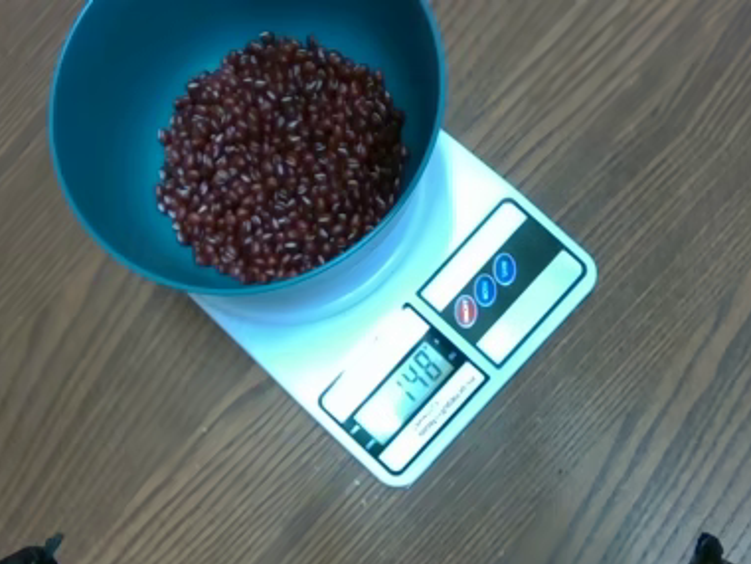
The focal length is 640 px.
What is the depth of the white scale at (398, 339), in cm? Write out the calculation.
Physical span ≈ 15.3 cm
Edges: (294, 399), (503, 180)
Span in pixels = √((503 - 294)² + (399 - 180)²) = 303 px
Distance = focal length × physical span / span in pixels = 640 × 15.3 / 303 = 32.3 cm
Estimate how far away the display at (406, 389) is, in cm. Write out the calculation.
Physical span ≈ 5.3 cm
Edges: (368, 432), (440, 352)
Span in pixels = √((440 - 368)² + (432 - 352)²) = 108 px
Distance = focal length × physical span / span in pixels = 640 × 5.3 / 108 = 31.4 cm
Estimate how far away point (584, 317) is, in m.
0.331
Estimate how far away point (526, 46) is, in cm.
35.6
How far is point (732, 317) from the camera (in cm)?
32.1
